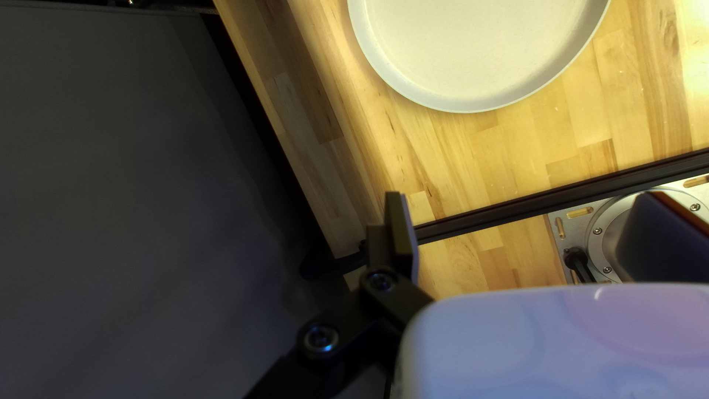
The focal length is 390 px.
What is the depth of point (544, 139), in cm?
44.2
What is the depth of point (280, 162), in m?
0.534
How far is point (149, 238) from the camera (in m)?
0.396
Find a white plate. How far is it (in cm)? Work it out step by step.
Pixel: (472, 52)
Opposite edges: (365, 56), (577, 56)
Apparent span = 577 - 365 = 212 px
Actual span ≈ 21.4 cm
Distance from the camera = focal length * actual span / apparent span = 390 * 21.4 / 212 = 39.4 cm
